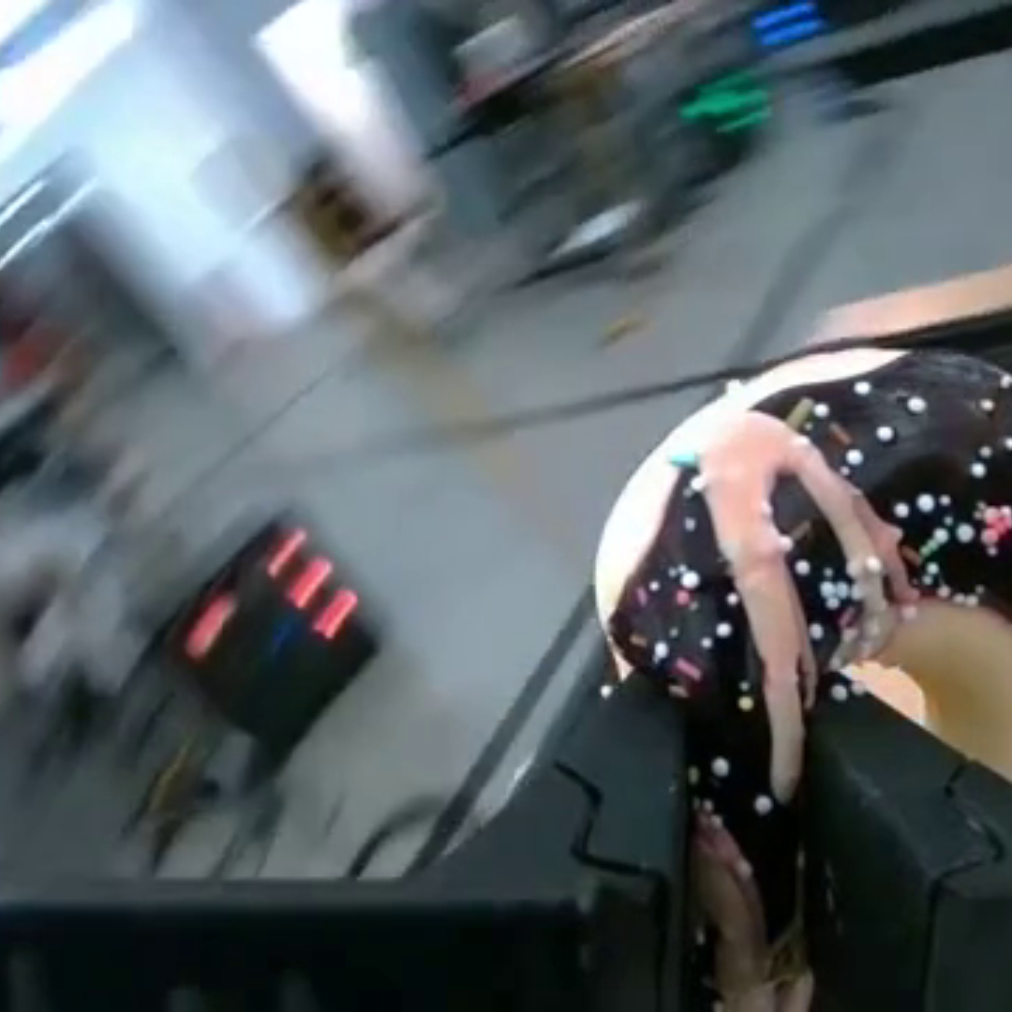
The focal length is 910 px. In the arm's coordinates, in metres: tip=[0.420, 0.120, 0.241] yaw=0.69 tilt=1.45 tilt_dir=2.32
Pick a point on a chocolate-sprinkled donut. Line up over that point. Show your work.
Chocolate-sprinkled donut: pixel (931, 600)
Where the gripper would land: (718, 673)
Gap right in the picture ≈ 0.026 m
Gap up in the picture ≈ -0.007 m (measured parallel to the ground, though from here the point appears above the landing spot)
Picture right, in the arm's axes = (cos(yaw), sin(yaw)) = (cos(0.69), sin(0.69)) = (0.771, 0.637)
Picture up, in the arm's axes = (-sin(yaw), cos(yaw)) = (-0.637, 0.771)
Move = gap right × picture right + gap up × picture up = 0.026 × (0.771, 0.637) + (-0.007) × (-0.637, 0.771) = (0.025, 0.011) m
Target = tip + move = (0.420, 0.120) + (0.025, 0.011) = (0.445, 0.131) m
Length of the move = √(0.025² + 0.011²) = 0.027 m
Lined up to begin with (within 0.02 m)? 0.027 ≥ 0.02, so no
